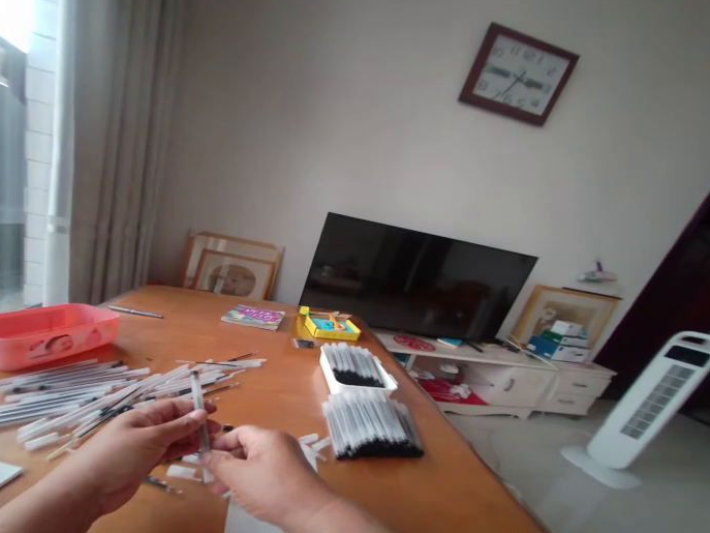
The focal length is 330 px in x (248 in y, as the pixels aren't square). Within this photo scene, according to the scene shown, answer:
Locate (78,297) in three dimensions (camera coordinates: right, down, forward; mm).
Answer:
(-962, 138, 1049)

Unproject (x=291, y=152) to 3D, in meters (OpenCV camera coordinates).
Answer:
(-0.367, -0.823, 1.948)

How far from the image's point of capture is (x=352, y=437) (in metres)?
0.43

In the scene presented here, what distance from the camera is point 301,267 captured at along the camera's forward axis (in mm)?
1801

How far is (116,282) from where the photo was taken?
3.896ft

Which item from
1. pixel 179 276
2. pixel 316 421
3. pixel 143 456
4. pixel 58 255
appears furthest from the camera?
pixel 179 276

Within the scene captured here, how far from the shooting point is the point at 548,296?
2.62m

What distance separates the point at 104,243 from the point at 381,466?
1.23 meters

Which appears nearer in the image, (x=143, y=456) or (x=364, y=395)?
(x=143, y=456)

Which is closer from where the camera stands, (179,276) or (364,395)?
(364,395)

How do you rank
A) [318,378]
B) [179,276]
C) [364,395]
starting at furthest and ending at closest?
[179,276] → [318,378] → [364,395]

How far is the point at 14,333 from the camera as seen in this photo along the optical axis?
1.809 feet

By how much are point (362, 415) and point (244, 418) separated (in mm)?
184

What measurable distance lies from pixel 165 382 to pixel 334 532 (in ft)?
1.42

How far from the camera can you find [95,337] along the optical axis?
0.56 m

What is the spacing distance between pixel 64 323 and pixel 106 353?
0.15 meters

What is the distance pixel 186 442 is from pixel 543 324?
2721 millimetres

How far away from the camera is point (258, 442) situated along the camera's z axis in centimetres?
27.0

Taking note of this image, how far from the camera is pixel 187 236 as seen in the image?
1768 millimetres

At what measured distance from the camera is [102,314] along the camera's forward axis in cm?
66.6

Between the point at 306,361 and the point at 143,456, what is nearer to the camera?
the point at 143,456

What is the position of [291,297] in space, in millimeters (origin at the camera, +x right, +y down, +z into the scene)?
(-360, 229, 1783)

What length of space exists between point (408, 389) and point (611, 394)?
271.1 centimetres
